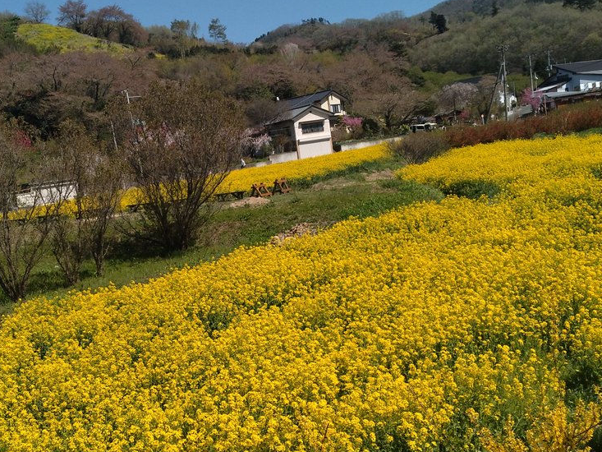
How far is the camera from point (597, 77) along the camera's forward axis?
7315cm

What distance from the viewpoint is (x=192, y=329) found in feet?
23.9

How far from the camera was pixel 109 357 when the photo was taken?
6435 mm

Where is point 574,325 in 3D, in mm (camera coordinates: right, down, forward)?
(2878, 1074, 6510)

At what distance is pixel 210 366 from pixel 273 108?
50009 millimetres

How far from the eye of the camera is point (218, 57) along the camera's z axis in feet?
244

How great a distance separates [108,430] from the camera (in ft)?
15.1

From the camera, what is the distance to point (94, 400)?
5299 millimetres

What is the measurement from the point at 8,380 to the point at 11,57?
55.2m

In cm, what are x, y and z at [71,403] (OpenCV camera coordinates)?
(-224, 173, 539)

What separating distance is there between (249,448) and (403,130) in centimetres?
4682

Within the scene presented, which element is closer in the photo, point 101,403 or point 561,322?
point 101,403

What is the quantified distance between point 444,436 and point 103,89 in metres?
48.8

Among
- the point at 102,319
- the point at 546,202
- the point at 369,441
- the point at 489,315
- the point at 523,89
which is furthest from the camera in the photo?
the point at 523,89

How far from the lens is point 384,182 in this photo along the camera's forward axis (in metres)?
20.0

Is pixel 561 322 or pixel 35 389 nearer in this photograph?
pixel 35 389

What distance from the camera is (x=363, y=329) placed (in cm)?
664

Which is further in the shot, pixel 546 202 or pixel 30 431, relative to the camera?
pixel 546 202

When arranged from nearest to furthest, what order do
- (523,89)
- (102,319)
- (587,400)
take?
(587,400), (102,319), (523,89)

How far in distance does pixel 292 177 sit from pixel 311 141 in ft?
79.4

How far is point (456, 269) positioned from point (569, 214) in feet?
13.1

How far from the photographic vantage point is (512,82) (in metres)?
78.3

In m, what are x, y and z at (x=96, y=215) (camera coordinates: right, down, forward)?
(-4.68, -0.24, 12.89)
